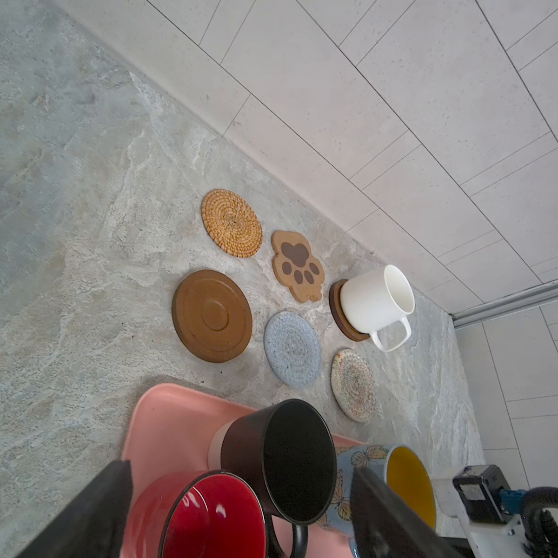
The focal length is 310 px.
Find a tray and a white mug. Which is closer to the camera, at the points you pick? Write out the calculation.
Tray: pixel (177, 415), depth ≈ 32.2 cm
White mug: pixel (375, 295), depth ≈ 49.4 cm
Depths: 32.2 < 49.4
Answer: tray
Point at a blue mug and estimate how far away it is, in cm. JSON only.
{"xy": [391, 460], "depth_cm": 28.8}
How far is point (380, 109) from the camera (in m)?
0.499
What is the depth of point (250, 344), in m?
0.413
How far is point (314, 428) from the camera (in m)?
0.300
